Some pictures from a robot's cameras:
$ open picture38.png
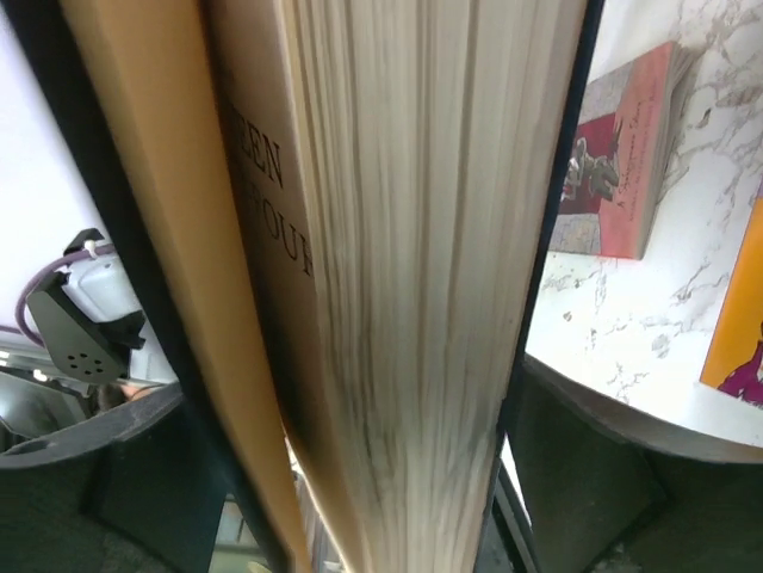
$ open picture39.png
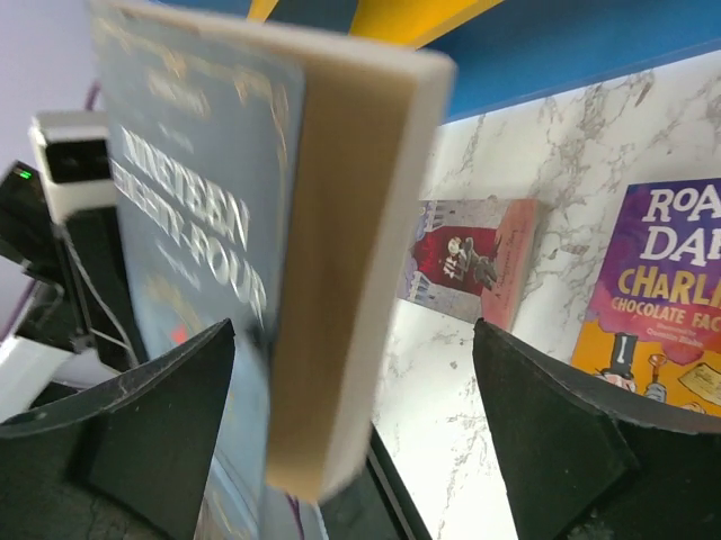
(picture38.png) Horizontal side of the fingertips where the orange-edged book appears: right
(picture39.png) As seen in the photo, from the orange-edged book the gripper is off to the left.
